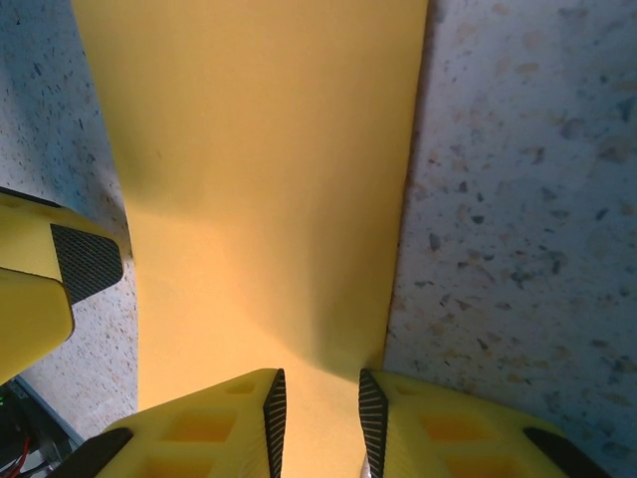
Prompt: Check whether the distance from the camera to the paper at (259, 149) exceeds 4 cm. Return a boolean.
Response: True

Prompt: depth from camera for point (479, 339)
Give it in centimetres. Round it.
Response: About 7 cm from the camera.

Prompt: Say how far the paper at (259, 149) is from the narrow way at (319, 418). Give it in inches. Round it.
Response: About 3 in.

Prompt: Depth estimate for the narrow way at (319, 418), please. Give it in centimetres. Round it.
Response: 11 cm.

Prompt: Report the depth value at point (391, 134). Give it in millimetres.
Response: 68 mm, roughly.

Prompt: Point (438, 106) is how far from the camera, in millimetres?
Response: It's roughly 62 mm from the lens.

